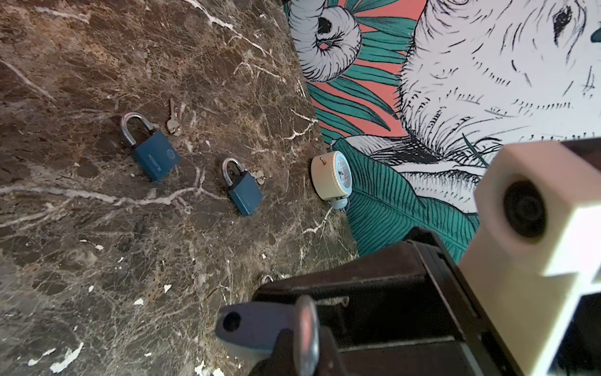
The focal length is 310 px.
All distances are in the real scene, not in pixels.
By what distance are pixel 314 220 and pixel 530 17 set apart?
1.743ft

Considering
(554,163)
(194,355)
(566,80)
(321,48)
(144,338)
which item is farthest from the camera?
(321,48)

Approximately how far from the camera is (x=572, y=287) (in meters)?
0.100

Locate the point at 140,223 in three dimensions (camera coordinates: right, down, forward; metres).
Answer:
(-0.146, 0.029, 0.288)

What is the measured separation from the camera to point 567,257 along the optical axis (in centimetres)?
9.2

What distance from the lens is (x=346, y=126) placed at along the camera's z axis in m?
0.751

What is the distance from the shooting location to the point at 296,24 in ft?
2.511

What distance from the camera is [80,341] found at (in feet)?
0.760

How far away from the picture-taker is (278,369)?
0.255 feet

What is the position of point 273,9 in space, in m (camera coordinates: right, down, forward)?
(-0.057, -0.354, 0.638)

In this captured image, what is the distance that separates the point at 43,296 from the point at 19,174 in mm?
81

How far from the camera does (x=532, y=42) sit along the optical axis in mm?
559

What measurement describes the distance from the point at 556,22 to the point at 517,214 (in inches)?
25.55

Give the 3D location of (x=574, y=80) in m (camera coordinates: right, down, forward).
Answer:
(0.491, -0.180, 0.541)

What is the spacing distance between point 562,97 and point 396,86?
0.298 metres

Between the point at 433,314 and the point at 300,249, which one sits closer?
the point at 433,314

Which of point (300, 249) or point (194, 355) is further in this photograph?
point (300, 249)

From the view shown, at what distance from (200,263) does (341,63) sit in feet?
1.861

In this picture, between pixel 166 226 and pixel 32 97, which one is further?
pixel 166 226

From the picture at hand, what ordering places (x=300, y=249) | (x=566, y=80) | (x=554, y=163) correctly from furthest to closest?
(x=566, y=80)
(x=300, y=249)
(x=554, y=163)

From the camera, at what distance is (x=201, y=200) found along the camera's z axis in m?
0.356

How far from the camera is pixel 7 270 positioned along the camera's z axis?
0.206 meters

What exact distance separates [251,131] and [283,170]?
0.087 m
